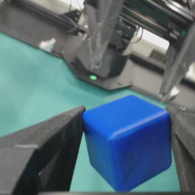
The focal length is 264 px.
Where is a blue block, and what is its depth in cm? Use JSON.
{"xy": [128, 140], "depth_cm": 13.4}
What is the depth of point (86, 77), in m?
0.615
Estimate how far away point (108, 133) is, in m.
0.131
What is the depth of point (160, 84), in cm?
73.8
